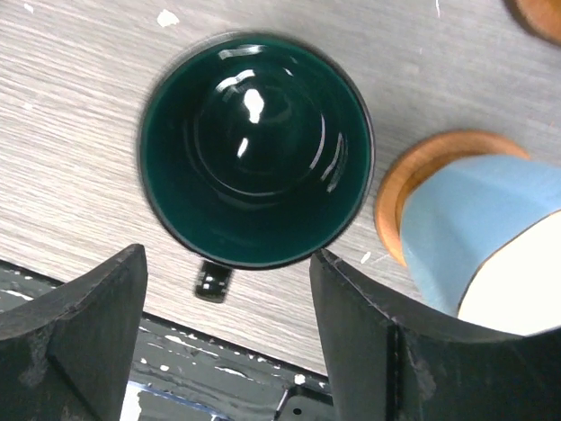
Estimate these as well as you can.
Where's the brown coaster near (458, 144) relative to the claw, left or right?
right
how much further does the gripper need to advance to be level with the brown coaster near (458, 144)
8.1 centimeters
